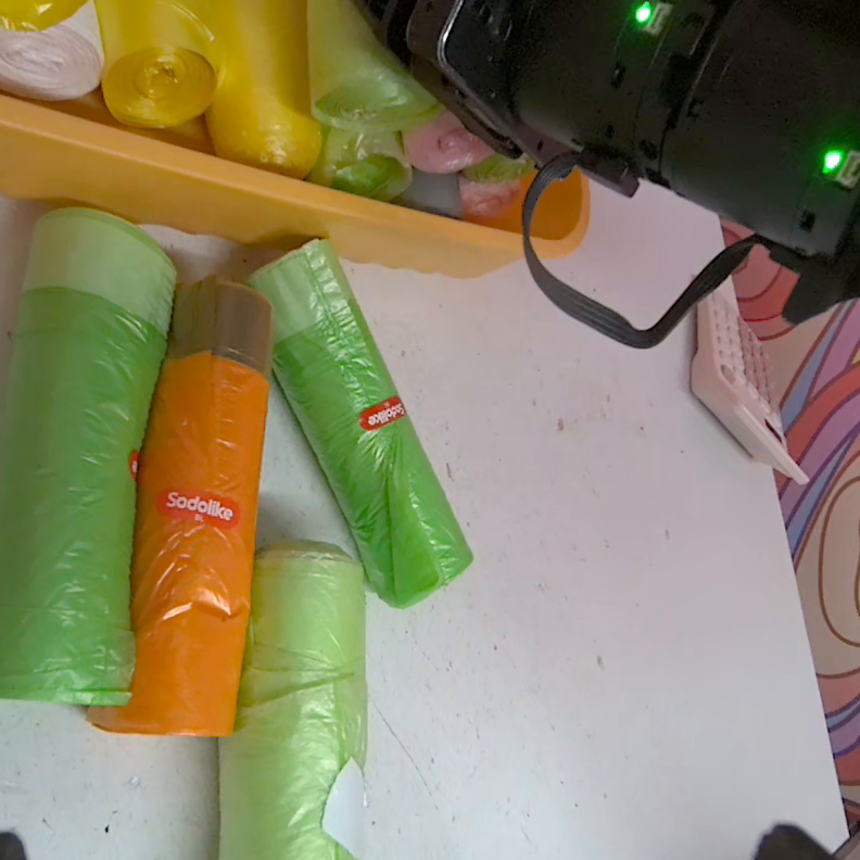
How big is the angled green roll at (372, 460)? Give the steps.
Actual size ≈ 13.9 cm
Endpoints: (279, 259), (432, 591)
Size in pixels = √((432 − 279)² + (591 − 259)²) = 366 px
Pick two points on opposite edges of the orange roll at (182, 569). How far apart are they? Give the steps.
Actual size ≈ 14.3 cm
Endpoints: (159, 734), (223, 280)
Size in pixels = √((223 − 159)² + (734 − 280)²) = 458 px
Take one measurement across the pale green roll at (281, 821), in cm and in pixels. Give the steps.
Actual size ≈ 4.6 cm
Endpoints: (220, 822), (360, 821)
Size in pixels = √((360 − 220)² + (822 − 821)²) = 140 px
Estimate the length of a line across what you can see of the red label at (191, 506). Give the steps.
Actual size ≈ 2.6 cm
Endpoints: (161, 501), (240, 514)
Size in pixels = √((240 − 161)² + (514 − 501)²) = 80 px
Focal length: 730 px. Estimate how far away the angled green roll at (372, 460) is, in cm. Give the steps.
Distance = focal length × actual size ÷ size in pixels = 730 × 13.9 ÷ 366 = 27.7 cm
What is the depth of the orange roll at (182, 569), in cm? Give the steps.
Distance = focal length × actual size ÷ size in pixels = 730 × 14.3 ÷ 458 = 22.8 cm
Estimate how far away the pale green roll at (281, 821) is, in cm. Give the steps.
Distance = focal length × actual size ÷ size in pixels = 730 × 4.6 ÷ 140 = 24.0 cm
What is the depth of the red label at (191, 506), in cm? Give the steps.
Distance = focal length × actual size ÷ size in pixels = 730 × 2.6 ÷ 80 = 23.7 cm
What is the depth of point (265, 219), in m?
0.270
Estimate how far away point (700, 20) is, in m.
0.186
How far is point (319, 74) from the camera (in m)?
0.276
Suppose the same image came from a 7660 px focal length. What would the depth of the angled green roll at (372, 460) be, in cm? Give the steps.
Distance = focal length × actual size ÷ size in pixels = 7660 × 13.9 ÷ 366 = 290.9 cm
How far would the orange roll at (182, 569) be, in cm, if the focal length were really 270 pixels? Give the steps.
Distance = focal length × actual size ÷ size in pixels = 270 × 14.3 ÷ 458 = 8.4 cm
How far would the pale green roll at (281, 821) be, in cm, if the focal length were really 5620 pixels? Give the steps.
Distance = focal length × actual size ÷ size in pixels = 5620 × 4.6 ÷ 140 = 184.7 cm
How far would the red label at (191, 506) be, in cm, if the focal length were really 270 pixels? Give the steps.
Distance = focal length × actual size ÷ size in pixels = 270 × 2.6 ÷ 80 = 8.8 cm
